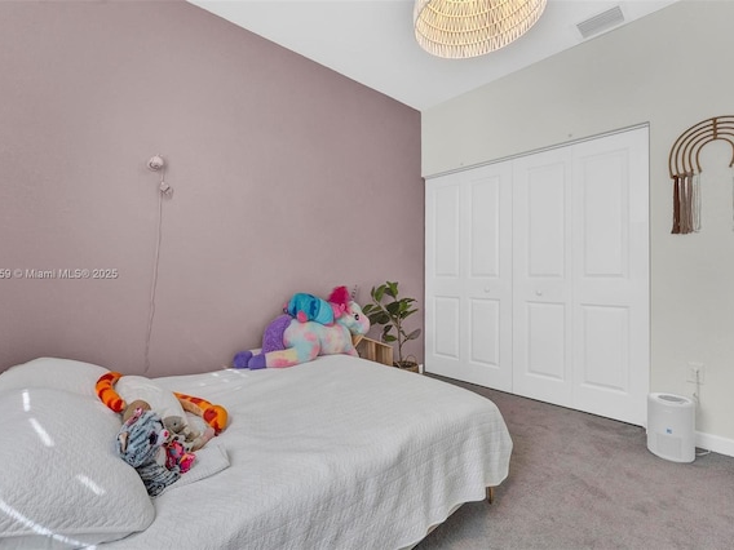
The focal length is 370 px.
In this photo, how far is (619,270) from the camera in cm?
249

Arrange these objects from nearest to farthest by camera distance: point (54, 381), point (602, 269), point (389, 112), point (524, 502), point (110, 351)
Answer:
point (54, 381) < point (524, 502) < point (110, 351) < point (602, 269) < point (389, 112)

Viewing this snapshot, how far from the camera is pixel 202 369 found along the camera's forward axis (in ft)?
7.53

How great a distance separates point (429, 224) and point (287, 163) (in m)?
1.61

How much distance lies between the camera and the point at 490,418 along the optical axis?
1.56 metres

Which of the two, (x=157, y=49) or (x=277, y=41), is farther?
(x=277, y=41)

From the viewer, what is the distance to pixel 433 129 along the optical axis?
3.60 metres

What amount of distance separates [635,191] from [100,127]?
3.19 m

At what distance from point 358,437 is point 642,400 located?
2143 millimetres

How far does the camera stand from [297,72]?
8.97 ft

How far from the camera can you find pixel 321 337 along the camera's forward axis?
2.45 metres

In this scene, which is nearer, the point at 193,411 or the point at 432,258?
the point at 193,411

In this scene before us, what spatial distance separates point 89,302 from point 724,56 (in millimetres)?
3704

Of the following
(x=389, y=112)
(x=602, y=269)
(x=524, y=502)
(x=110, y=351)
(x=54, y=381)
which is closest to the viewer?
(x=54, y=381)

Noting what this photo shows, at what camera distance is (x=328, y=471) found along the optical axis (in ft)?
3.52

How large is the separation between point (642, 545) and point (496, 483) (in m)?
0.55

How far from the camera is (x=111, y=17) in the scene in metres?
1.97

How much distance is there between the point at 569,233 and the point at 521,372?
1.17 meters

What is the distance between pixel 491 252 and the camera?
3208 mm

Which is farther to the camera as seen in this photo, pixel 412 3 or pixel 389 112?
pixel 389 112

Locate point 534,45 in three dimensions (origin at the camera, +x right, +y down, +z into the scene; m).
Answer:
(1.19, -1.63, 2.63)

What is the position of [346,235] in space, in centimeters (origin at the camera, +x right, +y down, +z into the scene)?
(-16, -33, 306)

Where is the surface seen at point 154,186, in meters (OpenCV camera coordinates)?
(-1.21, -0.51, 2.11)
